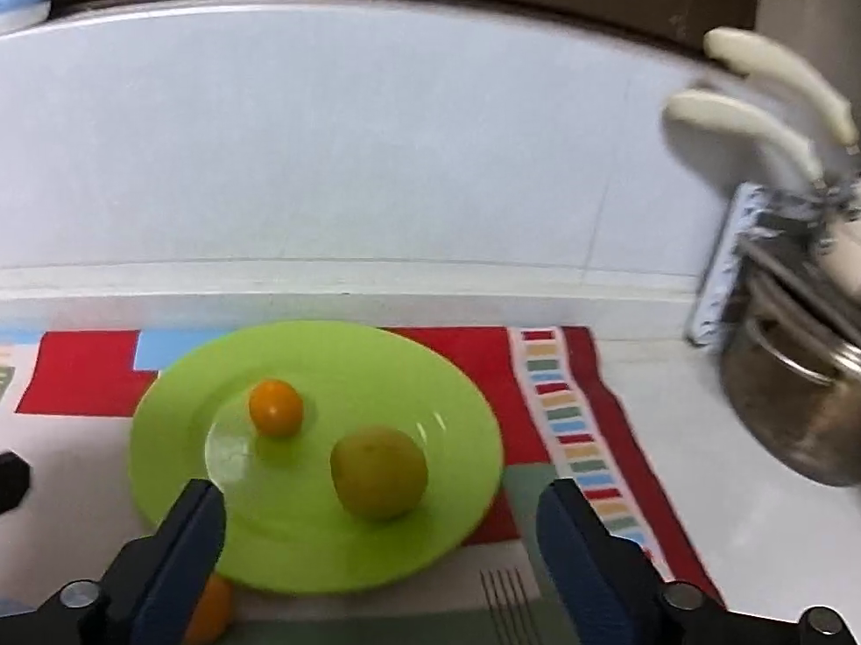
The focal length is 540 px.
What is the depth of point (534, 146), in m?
0.363
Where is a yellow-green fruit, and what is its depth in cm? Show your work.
Position in the image: (375, 465)
Edge pixels: (370, 427), (388, 519)
Apparent span = sqrt((388 - 370)^2 + (519 - 427)^2) = 94 px
Actual span ≈ 4.7 cm
Depth = focal length * actual span / apparent span = 540 * 4.7 / 94 = 27.0 cm
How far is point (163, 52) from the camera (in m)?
0.295
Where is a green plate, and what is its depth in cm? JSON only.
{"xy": [292, 540], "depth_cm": 25.8}
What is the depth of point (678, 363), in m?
0.429
